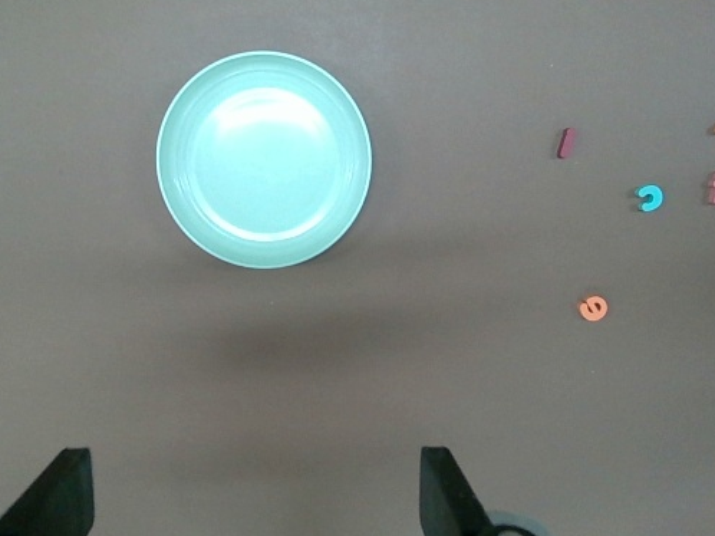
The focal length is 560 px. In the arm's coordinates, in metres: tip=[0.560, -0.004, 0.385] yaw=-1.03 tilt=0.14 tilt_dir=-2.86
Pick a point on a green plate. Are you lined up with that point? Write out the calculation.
Green plate: at (264, 150)
Going straight down, the gripper lands at: (296, 225)
Gap right in the picture ≈ -0.028 m
Gap up in the picture ≈ 0.073 m
Picture right, in the arm's axes = (cos(yaw), sin(yaw)) = (cos(-1.03), sin(-1.03)) = (0.515, -0.857)
Picture up, in the arm's axes = (-sin(yaw), cos(yaw)) = (0.857, 0.515)
Move = gap right × picture right + gap up × picture up = -0.028 × (0.515, -0.857) + 0.073 × (0.857, 0.515) = (0.048, 0.062) m
Target = tip + move = (0.560, -0.004) + (0.048, 0.062) = (0.608, 0.058) m
Length of the move = √(0.048² + 0.062²) = 0.078 m
Lined up (within 0.02 m)? 0.078 ≥ 0.02, so no
